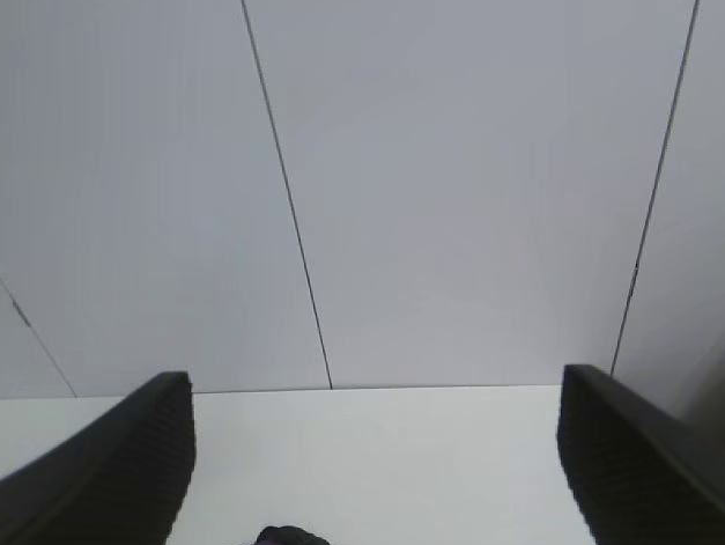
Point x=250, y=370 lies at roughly 84.1 cm from the camera.
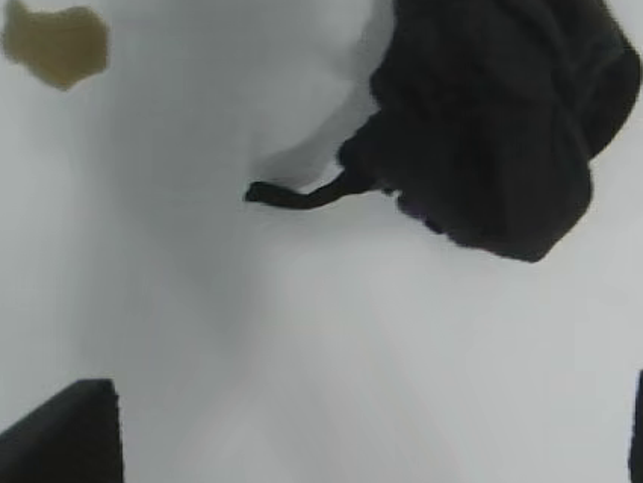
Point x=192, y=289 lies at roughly 30.3 cm from the camera.
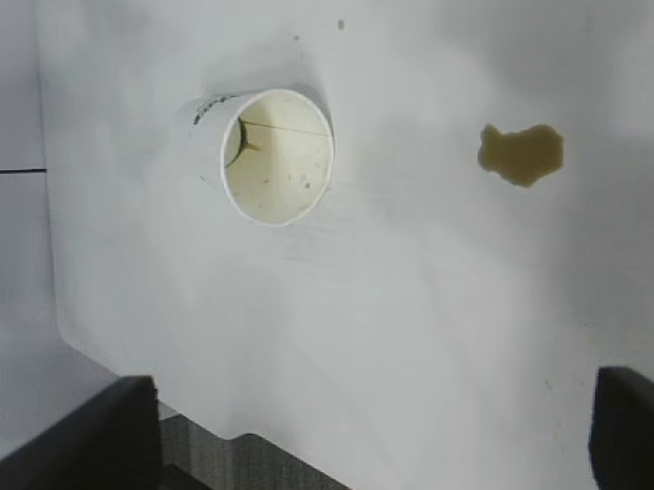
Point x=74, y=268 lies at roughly 74.9 cm from the camera.
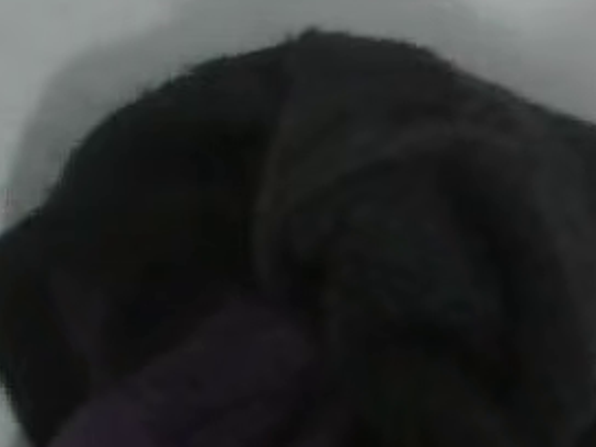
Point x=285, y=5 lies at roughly 14.6 cm from the camera.
